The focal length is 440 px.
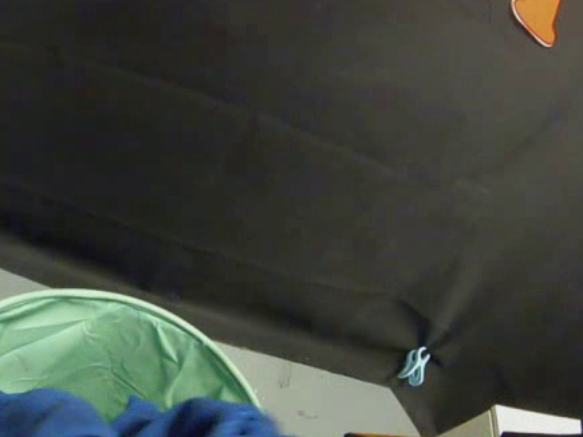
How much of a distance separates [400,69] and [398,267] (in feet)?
1.697

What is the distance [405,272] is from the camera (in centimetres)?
101.7

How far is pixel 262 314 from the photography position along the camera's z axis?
105.2 centimetres

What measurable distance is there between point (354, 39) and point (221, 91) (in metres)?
0.235

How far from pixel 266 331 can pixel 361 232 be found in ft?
1.314

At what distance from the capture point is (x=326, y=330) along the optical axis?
1135 mm

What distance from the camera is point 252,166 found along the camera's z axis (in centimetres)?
74.6

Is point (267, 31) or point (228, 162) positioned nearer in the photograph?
point (267, 31)

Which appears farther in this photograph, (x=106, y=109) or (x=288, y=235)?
(x=288, y=235)

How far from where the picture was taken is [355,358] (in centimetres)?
119.7

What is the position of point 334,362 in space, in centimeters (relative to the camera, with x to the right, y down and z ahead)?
(15.3, 44.3, 117.8)

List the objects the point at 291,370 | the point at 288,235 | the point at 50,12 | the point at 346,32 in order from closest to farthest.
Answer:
1. the point at 50,12
2. the point at 346,32
3. the point at 288,235
4. the point at 291,370

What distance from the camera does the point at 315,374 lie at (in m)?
1.152

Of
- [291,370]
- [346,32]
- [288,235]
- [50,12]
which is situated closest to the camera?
[50,12]

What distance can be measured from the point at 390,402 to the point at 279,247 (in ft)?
2.463

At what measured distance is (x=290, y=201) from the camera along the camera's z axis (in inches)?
32.15

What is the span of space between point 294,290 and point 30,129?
690 mm

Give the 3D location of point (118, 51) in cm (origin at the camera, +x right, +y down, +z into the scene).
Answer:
(-22.4, -28.3, 55.1)

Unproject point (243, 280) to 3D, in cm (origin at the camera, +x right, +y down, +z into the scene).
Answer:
(-10.6, 15.6, 95.2)

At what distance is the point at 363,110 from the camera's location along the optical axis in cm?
70.8

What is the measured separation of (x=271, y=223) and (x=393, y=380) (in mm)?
779

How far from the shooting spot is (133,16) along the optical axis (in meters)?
0.519

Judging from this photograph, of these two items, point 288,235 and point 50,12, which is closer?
point 50,12
